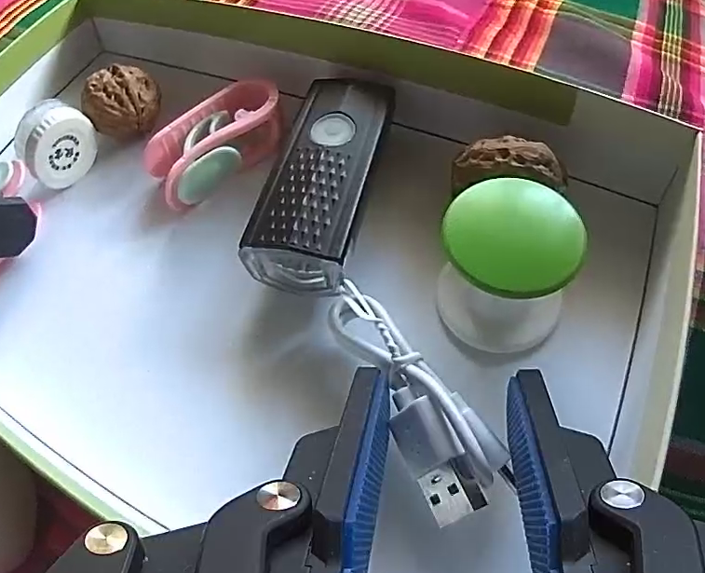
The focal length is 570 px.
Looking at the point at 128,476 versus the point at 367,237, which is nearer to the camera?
the point at 128,476

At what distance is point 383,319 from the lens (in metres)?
0.138

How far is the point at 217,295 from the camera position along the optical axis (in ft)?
0.514

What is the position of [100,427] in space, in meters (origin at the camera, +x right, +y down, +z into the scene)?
(-0.067, 0.037, 0.138)

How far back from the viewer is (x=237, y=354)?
0.147 m

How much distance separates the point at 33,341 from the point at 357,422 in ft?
0.361

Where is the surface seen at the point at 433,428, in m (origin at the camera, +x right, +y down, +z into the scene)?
(0.016, 0.030, 0.118)

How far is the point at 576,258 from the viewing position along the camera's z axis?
0.119 meters

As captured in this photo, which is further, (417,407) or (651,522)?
(417,407)

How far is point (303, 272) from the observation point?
0.142m

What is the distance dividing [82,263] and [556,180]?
141mm

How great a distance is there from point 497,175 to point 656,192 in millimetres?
57

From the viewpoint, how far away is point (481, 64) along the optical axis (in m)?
0.151

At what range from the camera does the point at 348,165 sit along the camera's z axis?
0.148 metres

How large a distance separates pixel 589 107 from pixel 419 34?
0.100 m

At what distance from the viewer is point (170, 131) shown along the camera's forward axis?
17.0 cm

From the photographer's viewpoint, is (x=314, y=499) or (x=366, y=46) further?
(x=366, y=46)
